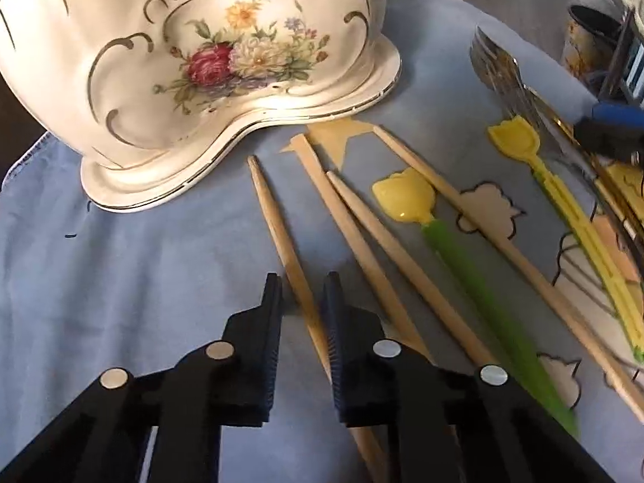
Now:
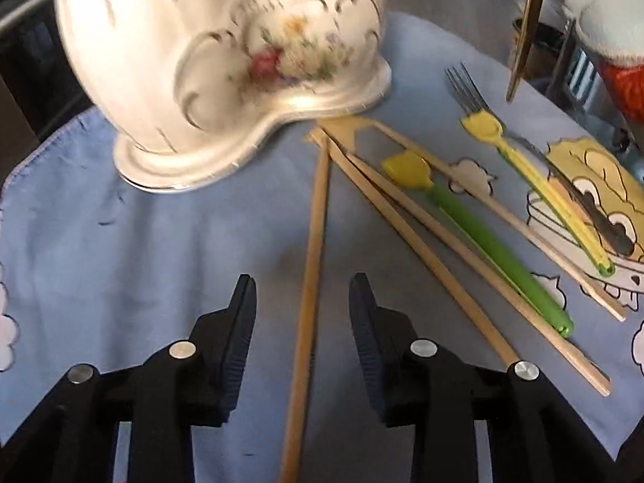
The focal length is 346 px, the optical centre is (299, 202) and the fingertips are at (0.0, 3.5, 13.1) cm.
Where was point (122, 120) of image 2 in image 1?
[60, 136]
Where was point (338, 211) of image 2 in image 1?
[305, 247]
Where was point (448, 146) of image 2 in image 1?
[466, 164]
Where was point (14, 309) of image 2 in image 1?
out of view
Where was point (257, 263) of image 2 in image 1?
[200, 301]
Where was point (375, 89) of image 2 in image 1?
[379, 84]
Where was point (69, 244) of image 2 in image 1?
[37, 255]
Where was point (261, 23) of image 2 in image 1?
[194, 16]
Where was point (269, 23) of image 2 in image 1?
[205, 15]
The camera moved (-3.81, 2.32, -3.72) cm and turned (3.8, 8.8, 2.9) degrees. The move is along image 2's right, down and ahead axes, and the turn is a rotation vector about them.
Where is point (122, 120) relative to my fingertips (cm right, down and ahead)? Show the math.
Match in image 1: (60, 136)
Lens distortion: too large to triangulate
Depth by eye: about 14.1 cm
Right of the camera: about -8.1 cm
Down from the camera: about -3.8 cm
From the fingertips = (right, down, depth) - fingertips = (-8.1, -3.8, 14.1) - (0.0, 3.5, 13.1) = (-8.1, -7.3, 1.0) cm
Would closing now pinch that exact spot? no
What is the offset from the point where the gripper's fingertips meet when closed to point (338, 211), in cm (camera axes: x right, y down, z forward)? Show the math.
Match in image 1: (305, 247)
Lens distortion: small
Without the rotation = (305, 247) rotated by (-3.8, -8.8, -2.9) degrees = (254, 272)
Disparity in x = 254 - 338 = -84 px
Pixels from centre = 254 - 299 = -45 px
Depth = (focal length * move right - pixels from centre * move ahead) / disparity = (346 * (-3.81) - (-45) * (-3.72)) / (-84) = (-1318.26 - 167.4) / (-84) = -1485.66 / (-84) = 17.7 cm
Right of the camera = (x - centre x) * depth / focal length = (338 - 299) * 17.7 / 346 = 2.0 cm
Down from the camera = (y - centre y) * depth / focal length = (211 - 202) * 17.7 / 346 = 0.5 cm
From the fingertips = (right, down, depth) - fingertips = (2.0, 0.5, 17.7) - (0.0, 3.5, 13.1) = (2.0, -3.0, 4.6) cm
Would closing now pinch that exact spot? no
